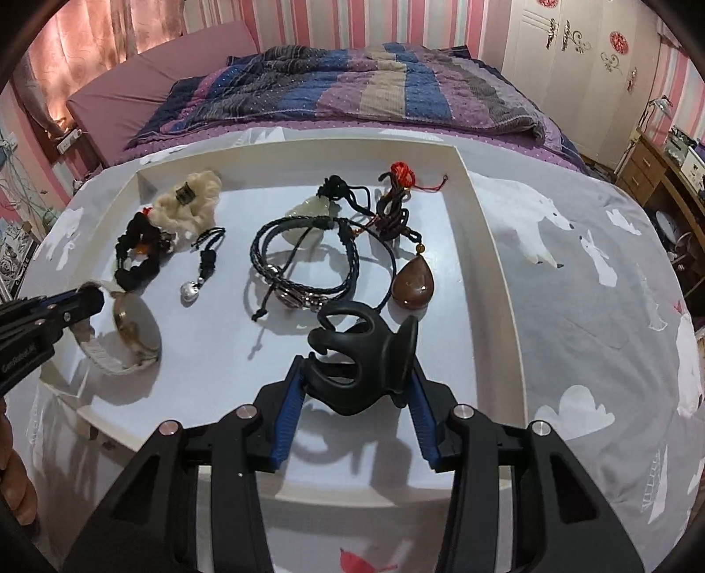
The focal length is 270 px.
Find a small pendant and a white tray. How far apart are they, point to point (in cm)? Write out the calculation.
Small pendant: at (412, 287), depth ~ 15.3 cm
White tray: at (219, 357), depth ~ 14.3 cm
Offset in the image plane ~ 12.0 cm
Depth offset = 15.3 - 14.3 = 1.0 cm
Total distance = sqrt(offset in the image plane**2 + depth offset**2) = sqrt(12.0**2 + 1.0**2) = 12.0 cm
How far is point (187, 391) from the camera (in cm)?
13.2
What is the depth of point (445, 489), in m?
0.104
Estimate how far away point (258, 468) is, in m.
0.063
